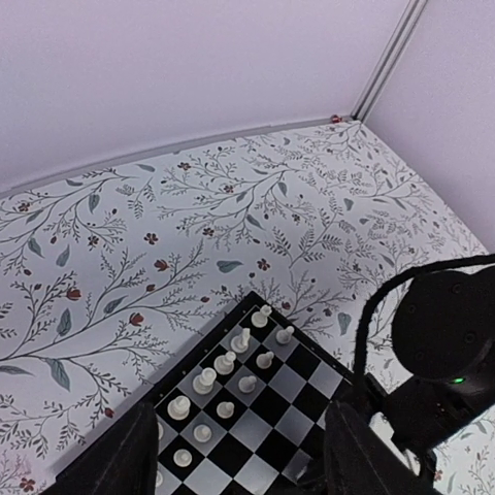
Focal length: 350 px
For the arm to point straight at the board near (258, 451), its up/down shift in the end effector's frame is 20.8 centimeters down.
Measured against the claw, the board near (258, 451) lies right.
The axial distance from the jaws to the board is 11.3 centimeters.
